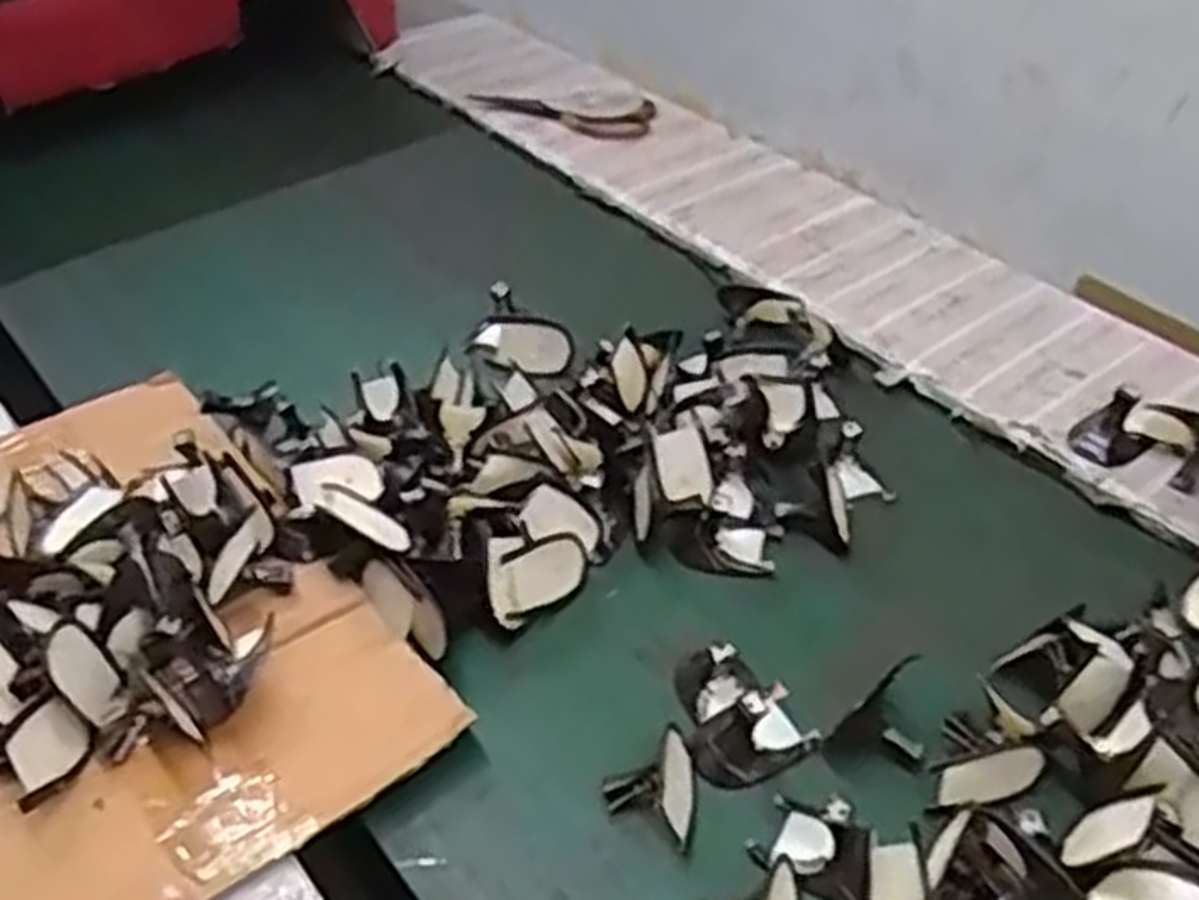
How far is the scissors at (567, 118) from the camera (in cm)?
133.0
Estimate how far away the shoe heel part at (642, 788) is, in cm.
67.4
